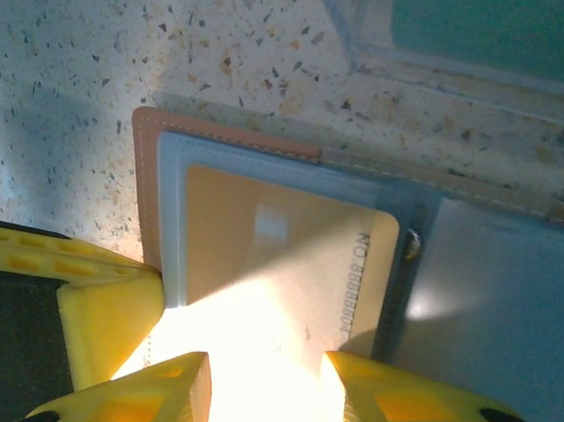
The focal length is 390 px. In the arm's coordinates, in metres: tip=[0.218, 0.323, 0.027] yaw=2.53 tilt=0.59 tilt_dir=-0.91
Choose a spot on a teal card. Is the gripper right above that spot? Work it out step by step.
Teal card: pixel (483, 22)
Where the gripper would land: (292, 344)
Offset right in the picture ≈ 0.035 m
Offset up in the picture ≈ 0.074 m
Picture right, in the arm's axes = (cos(yaw), sin(yaw)) = (cos(2.53), sin(2.53)) = (-0.819, 0.574)
Picture up, in the arm's axes = (-sin(yaw), cos(yaw)) = (-0.574, -0.819)
Move = offset right · picture right + offset up · picture up = 0.035 · (-0.819, 0.574) + 0.074 · (-0.574, -0.819) = (-0.071, -0.041) m
Target = tip + move = (0.218, 0.323) + (-0.071, -0.041) = (0.147, 0.282) m
Length of the move = √((-0.071)² + (-0.041)²) = 0.082 m
Lined up (within 0.02 m)? 0.082 ≥ 0.02, so no
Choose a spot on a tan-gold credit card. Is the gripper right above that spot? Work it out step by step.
Tan-gold credit card: pixel (278, 253)
Where the gripper would land: (292, 344)
Offset right in the picture ≈ -0.004 m
Offset up in the picture ≈ 0.025 m
Picture right, in the arm's axes = (cos(yaw), sin(yaw)) = (cos(2.53), sin(2.53)) = (-0.819, 0.574)
Picture up, in the arm's axes = (-sin(yaw), cos(yaw)) = (-0.574, -0.819)
Move = offset right · picture right + offset up · picture up = -0.004 · (-0.819, 0.574) + 0.025 · (-0.574, -0.819) = (-0.011, -0.023) m
Target = tip + move = (0.218, 0.323) + (-0.011, -0.023) = (0.207, 0.300) m
Length of the move = √((-0.011)² + (-0.023)²) = 0.025 m
Lined up (within 0.02 m)? 0.025 ≥ 0.02, so no
